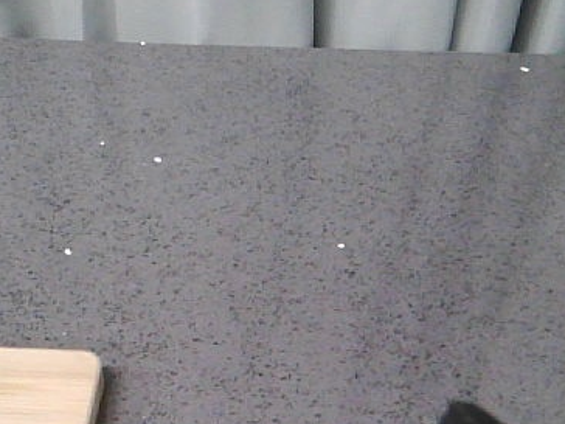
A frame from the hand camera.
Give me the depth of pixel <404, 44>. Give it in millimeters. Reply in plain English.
In camera coordinates, pixel <404, 44> has a depth of 636 mm.
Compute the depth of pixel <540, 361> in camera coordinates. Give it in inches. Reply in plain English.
From the lens, pixel <540, 361> is about 14.9 in away.
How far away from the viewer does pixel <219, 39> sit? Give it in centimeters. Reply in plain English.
Pixel <219, 39> sits 62.5 cm from the camera.
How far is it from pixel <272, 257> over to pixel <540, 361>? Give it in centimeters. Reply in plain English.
The distance from pixel <272, 257> to pixel <540, 361> is 14.7 cm.
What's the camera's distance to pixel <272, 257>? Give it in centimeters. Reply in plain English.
Measured from the camera, pixel <272, 257> is 42.6 cm away.
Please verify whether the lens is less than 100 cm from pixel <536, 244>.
Yes
